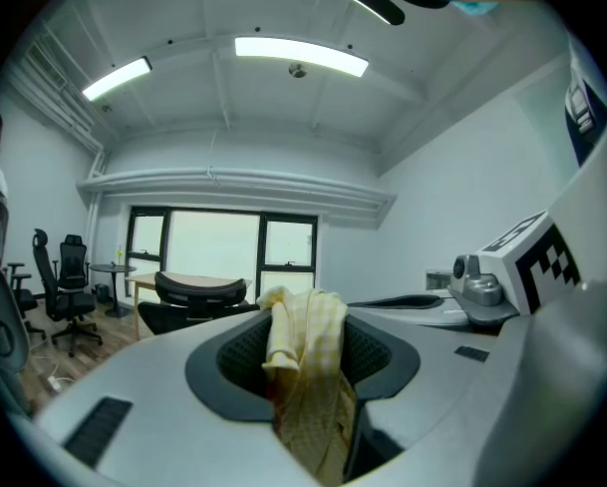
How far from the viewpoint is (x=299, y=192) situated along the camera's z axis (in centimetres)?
227.3

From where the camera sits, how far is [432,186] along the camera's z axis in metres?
1.552

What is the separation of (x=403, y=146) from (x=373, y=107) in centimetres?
83.2

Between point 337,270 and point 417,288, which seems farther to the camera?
point 337,270

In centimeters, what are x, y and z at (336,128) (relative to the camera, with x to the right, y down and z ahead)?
(63.9, -221.1, 243.3)

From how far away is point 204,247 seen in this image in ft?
7.857

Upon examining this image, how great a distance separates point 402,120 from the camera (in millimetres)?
1887

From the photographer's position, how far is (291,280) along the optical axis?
2642 millimetres

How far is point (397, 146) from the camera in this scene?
2104 millimetres

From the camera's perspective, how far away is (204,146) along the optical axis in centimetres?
203.4

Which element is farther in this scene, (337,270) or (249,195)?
(337,270)

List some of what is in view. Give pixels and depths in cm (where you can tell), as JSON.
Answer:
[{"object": "clothing", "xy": [309, 386]}, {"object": "chair", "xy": [200, 290], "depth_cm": 42.1}]

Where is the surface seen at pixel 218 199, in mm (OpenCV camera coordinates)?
(-1381, -720, 2206)

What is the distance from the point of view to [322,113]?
83.50 inches

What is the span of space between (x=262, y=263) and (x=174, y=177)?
6.207 feet

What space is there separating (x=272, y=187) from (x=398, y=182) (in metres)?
2.046

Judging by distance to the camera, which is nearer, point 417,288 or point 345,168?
point 417,288

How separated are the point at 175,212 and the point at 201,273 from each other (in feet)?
4.226
